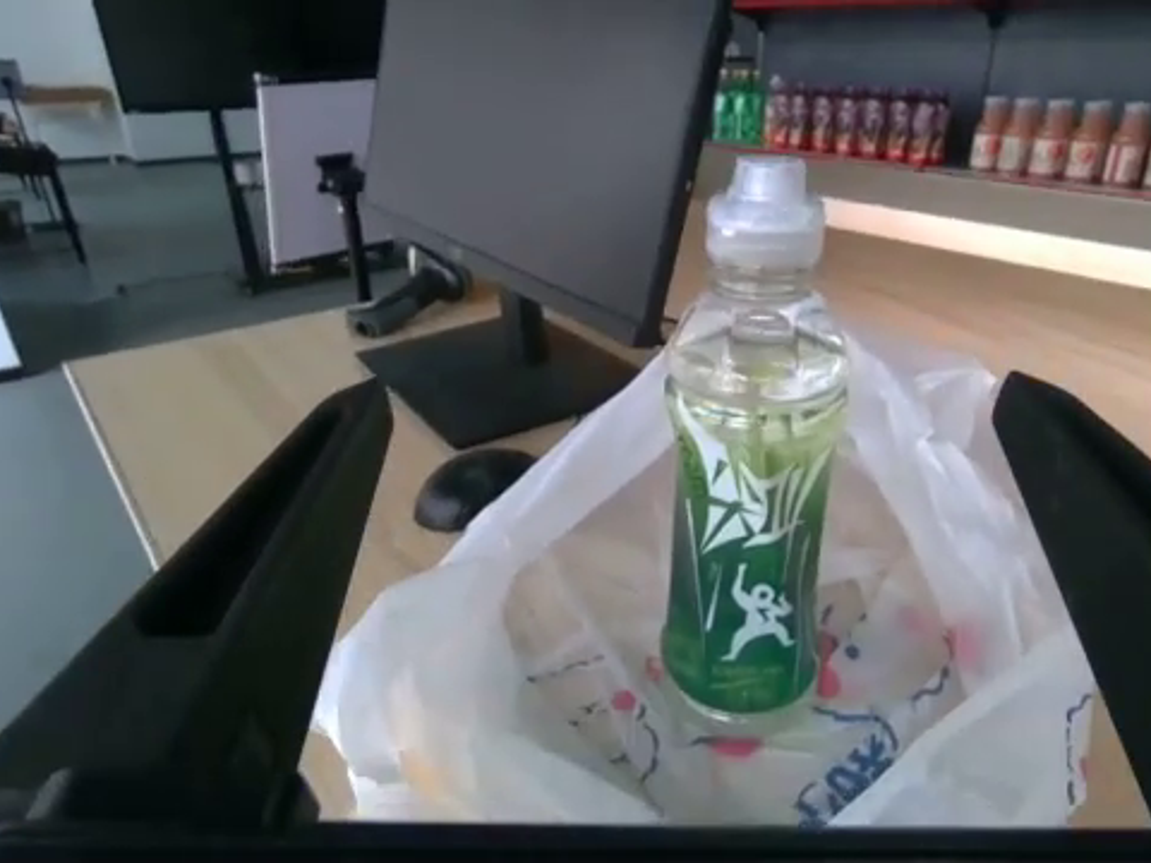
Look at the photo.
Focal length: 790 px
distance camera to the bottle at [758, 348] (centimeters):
25.7
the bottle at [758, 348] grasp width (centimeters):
5.5
